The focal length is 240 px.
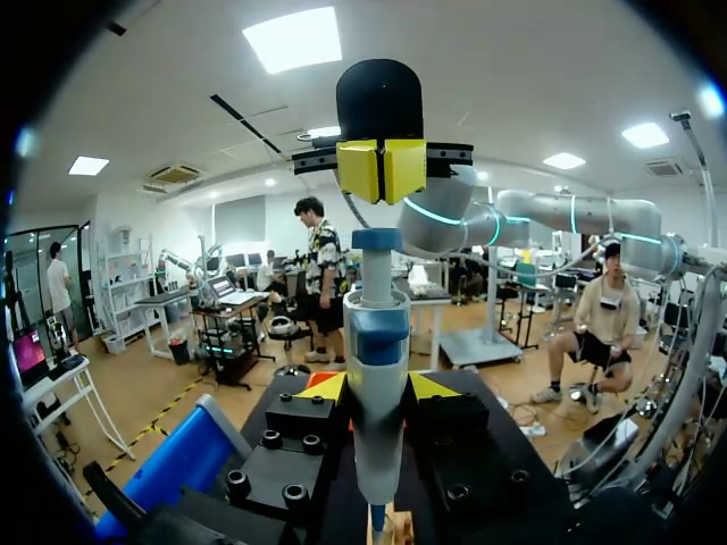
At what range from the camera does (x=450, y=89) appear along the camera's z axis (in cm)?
161.2

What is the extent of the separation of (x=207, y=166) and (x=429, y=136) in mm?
3428

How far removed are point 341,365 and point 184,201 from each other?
492.9cm

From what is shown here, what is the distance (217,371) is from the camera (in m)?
1.785

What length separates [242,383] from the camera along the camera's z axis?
5.866ft

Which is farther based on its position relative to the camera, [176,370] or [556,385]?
[176,370]

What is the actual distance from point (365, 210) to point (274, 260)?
2216mm

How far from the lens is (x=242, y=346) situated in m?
2.353

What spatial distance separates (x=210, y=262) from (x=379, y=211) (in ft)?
11.710

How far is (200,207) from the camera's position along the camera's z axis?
4.738 metres

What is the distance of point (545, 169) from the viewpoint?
344.4 centimetres

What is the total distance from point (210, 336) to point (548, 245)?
22.796 feet

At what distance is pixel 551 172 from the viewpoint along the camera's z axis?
11.365ft

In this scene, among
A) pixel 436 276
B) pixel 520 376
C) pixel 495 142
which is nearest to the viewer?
pixel 520 376

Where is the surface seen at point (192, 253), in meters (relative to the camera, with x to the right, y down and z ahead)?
(-4.256, -0.690, 4.456)

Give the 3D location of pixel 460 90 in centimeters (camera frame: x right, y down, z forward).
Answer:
(80.8, -180.7, 160.9)

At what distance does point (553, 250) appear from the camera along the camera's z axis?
13.034ft

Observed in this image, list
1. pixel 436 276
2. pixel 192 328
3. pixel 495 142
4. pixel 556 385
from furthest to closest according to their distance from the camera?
pixel 436 276 → pixel 495 142 → pixel 192 328 → pixel 556 385

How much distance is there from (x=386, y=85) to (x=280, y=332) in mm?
2030

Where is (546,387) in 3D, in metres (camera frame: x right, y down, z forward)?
(1.359, 0.825, 1.408)

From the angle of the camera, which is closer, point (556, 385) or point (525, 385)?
point (556, 385)

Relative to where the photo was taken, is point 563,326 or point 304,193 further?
point 304,193

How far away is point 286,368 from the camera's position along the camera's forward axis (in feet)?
6.901
